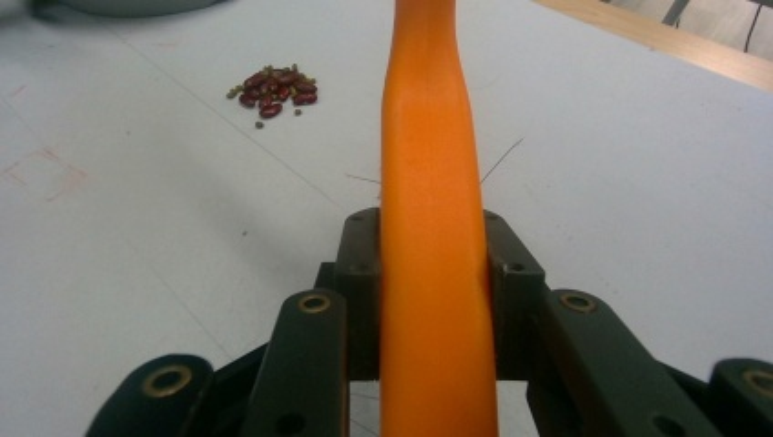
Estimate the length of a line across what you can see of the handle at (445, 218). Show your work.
Physical size ~ 2.3 cm
Endpoints: (380, 218), (484, 218)
Apparent size = 484 - 380 = 104 px
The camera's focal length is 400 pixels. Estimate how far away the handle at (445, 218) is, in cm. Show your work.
Distance from the camera = focal length * physical size / apparent size = 400 * 2.3 / 104 = 8.8 cm
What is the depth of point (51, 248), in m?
0.204
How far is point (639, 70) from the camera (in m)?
0.316
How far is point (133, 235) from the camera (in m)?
0.211
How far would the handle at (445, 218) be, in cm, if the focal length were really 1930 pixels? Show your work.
Distance from the camera = focal length * physical size / apparent size = 1930 * 2.3 / 104 = 42.7 cm
